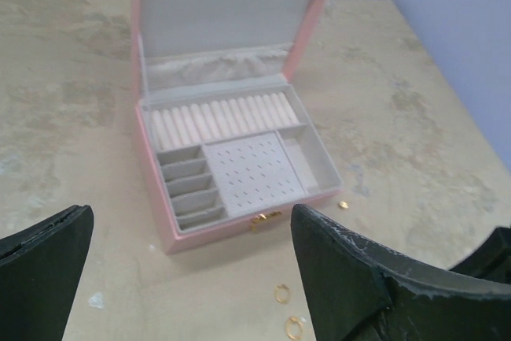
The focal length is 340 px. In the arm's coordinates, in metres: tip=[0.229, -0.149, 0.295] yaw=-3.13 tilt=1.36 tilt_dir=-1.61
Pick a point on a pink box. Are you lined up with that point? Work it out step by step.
Pink box: at (236, 163)
Spot straight below the gripper: (140, 297)
Gap right in the image: about 0.097 m
Gap up in the image: about 0.147 m
Image right, in the arm's axes = (cos(yaw), sin(yaw)) = (cos(-3.13), sin(-3.13)) = (-1.000, -0.012)
Image up, in the arm's axes = (-sin(yaw), cos(yaw)) = (0.012, -1.000)
Move = gap right * image right + gap up * image up = 0.097 * (-1.000, -0.012) + 0.147 * (0.012, -1.000) = (-0.095, -0.148) m
New position = tip + move = (0.229, -0.149) + (-0.095, -0.148) = (0.134, -0.297) m
Length of the move = sqrt((-0.095)^2 + (-0.148)^2) = 0.176 m
Lined up (within 0.02 m)? 0.176 >= 0.02, so no
